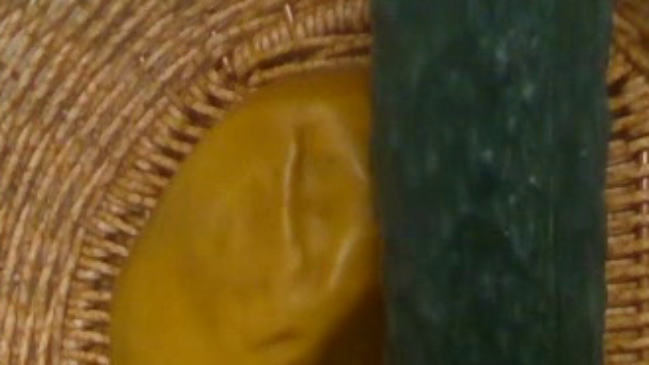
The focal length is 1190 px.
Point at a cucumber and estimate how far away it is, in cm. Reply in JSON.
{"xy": [500, 287], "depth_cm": 18.8}
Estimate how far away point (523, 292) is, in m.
0.188
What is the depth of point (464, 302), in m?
0.190
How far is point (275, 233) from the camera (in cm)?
21.8
